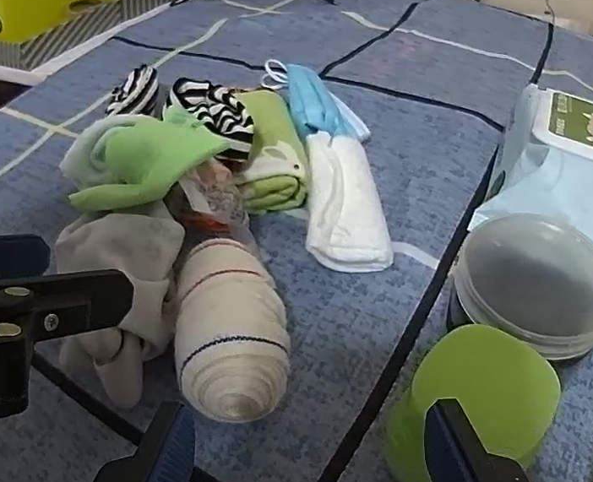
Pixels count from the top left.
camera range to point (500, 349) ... 6.5 inches
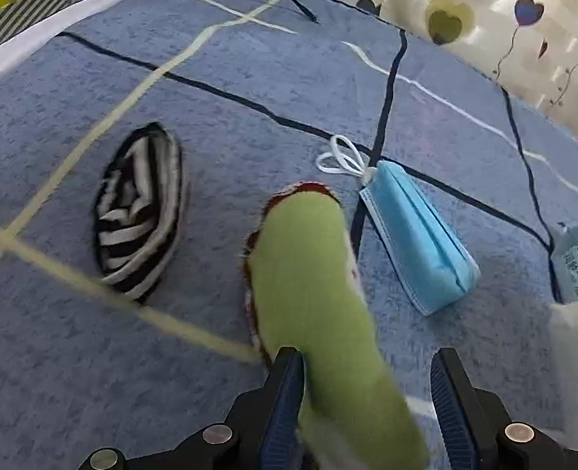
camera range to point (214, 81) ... 10.2 inches
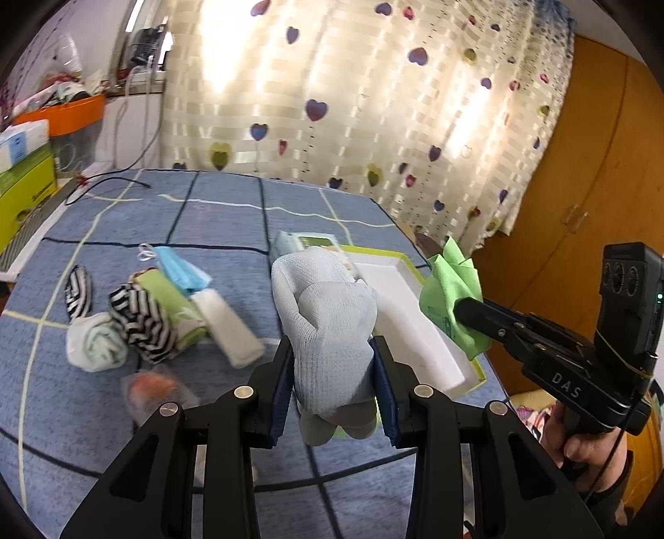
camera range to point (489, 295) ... 38.8 inches
